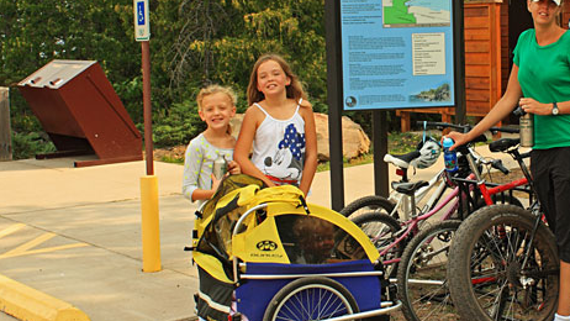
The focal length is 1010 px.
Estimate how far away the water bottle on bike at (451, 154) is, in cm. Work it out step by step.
Endpoints: (447, 135), (452, 173)
Actual size ≈ 20.5 cm
Apparent size = √((452 - 447)² + (173 - 135)²) = 38 px
Depth = focal length · actual size / apparent size = 1010 · 20.5 / 38 = 544.9 cm
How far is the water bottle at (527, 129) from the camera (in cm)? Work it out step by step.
Endpoints: (526, 113), (527, 148)
Actual size ≈ 17.4 cm
Apparent size = √((527 - 526)² + (148 - 113)²) = 35 px
Depth = focal length · actual size / apparent size = 1010 · 17.4 / 35 = 502.1 cm
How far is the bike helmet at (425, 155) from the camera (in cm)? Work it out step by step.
Endpoints: (434, 138), (416, 169)
Actual size ≈ 19.8 cm
Apparent size = √((434 - 416)² + (169 - 138)²) = 36 px
Depth = focal length · actual size / apparent size = 1010 · 19.8 / 36 = 555.5 cm
